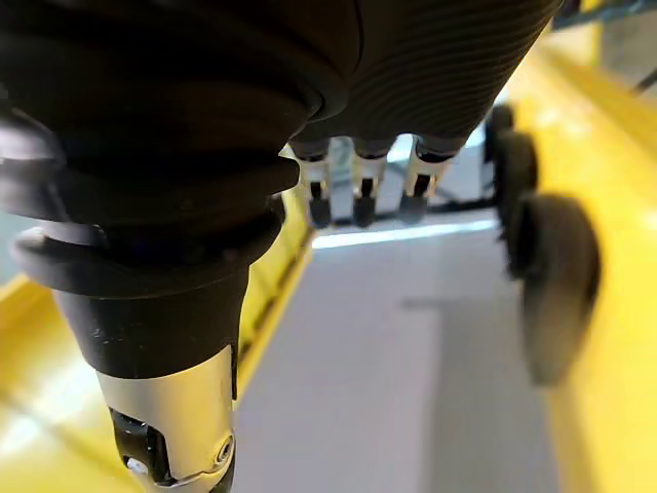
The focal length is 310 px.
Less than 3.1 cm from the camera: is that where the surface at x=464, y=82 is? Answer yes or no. No
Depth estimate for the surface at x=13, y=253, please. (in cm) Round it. 6 cm
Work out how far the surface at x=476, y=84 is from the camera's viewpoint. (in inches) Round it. 3 in
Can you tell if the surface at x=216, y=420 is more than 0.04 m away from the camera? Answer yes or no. Yes
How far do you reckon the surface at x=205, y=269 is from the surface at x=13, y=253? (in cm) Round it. 4 cm
